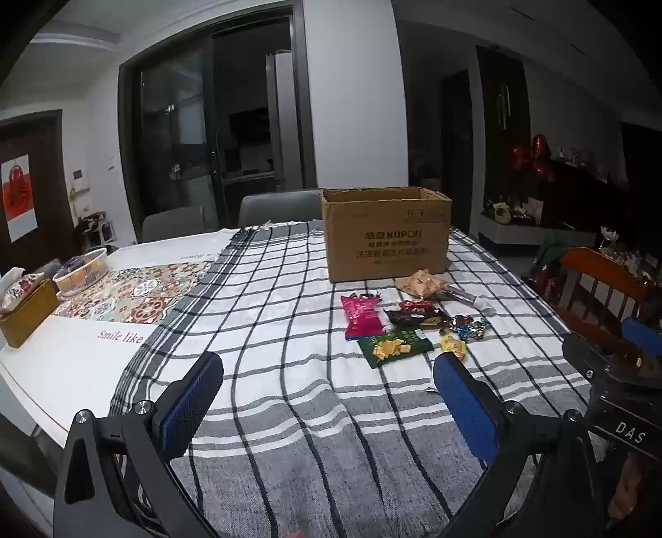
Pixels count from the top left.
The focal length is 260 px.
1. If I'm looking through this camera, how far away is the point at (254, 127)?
~300.9 cm
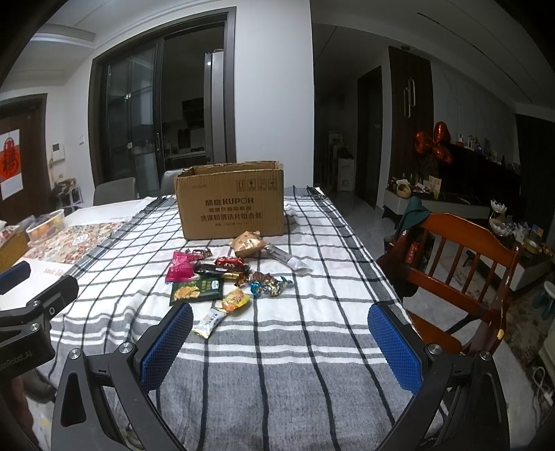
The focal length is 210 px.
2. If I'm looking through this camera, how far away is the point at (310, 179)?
~162.2 cm
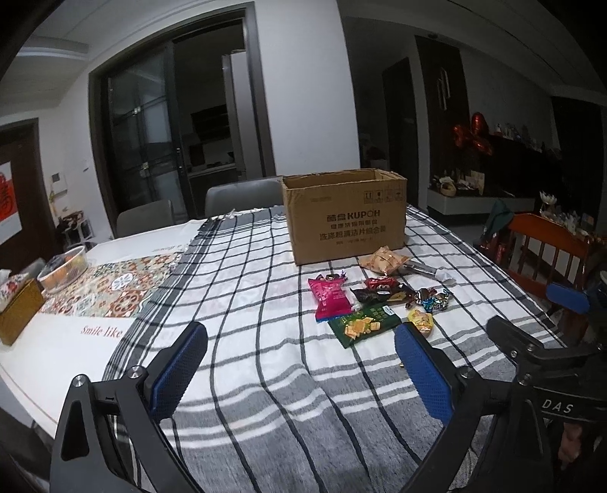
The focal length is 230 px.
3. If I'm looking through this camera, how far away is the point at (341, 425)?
~17.6 cm
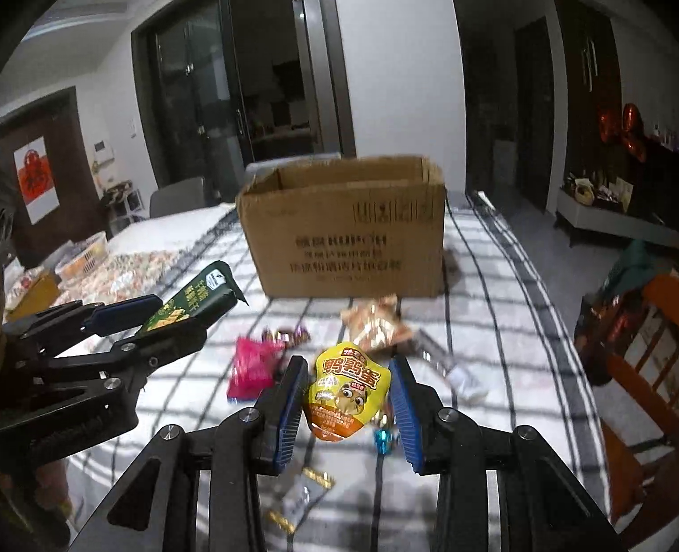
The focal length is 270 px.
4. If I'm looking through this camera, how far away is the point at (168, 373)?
~28.1 cm
